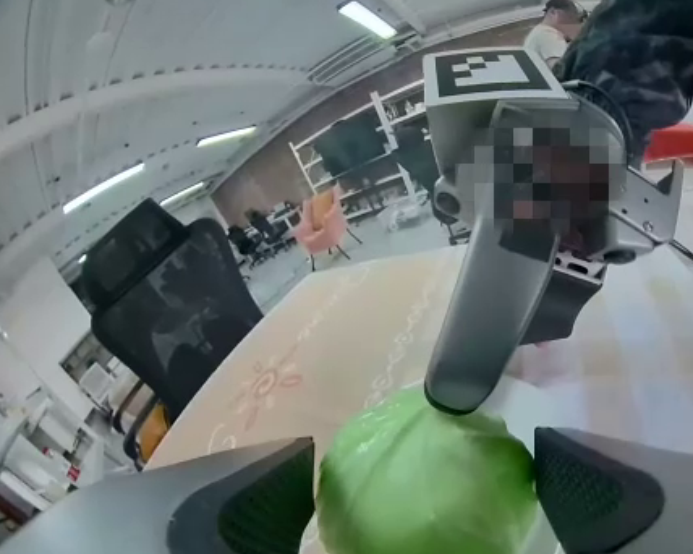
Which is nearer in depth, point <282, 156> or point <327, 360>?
Point <327, 360>

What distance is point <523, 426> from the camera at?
3.7 inches

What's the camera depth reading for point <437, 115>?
3.7 inches

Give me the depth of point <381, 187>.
154.4 inches

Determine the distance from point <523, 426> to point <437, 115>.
6.5 inches

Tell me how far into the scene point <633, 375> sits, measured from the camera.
2.9 inches

